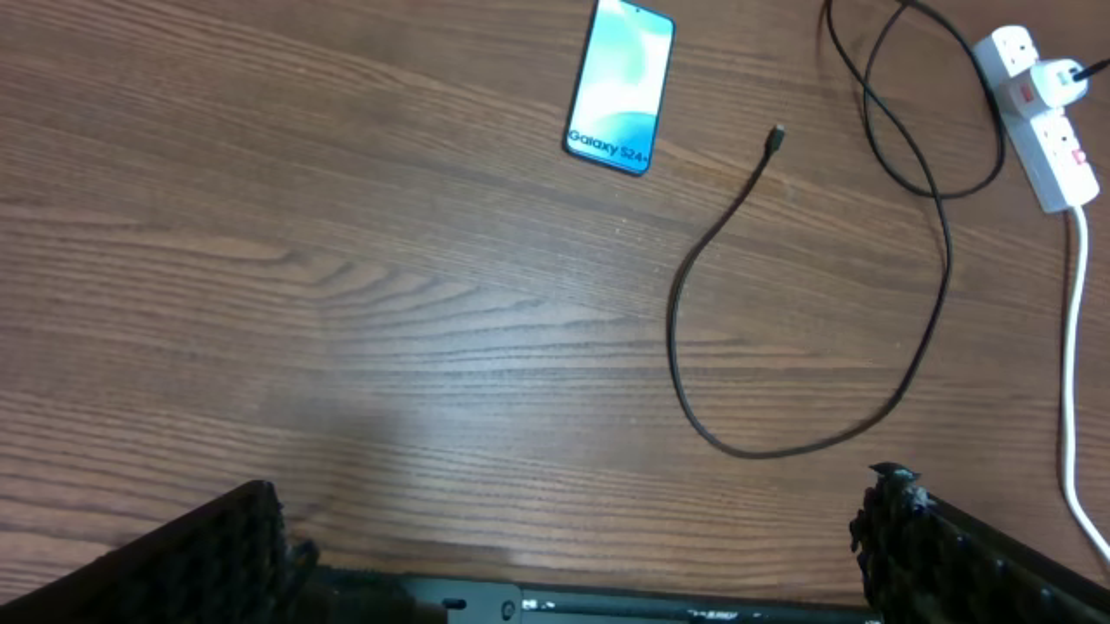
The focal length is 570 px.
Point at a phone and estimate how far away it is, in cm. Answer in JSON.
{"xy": [618, 97], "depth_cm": 47.6}
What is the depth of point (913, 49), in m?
0.59
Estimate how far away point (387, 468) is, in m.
0.39
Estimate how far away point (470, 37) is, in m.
0.46
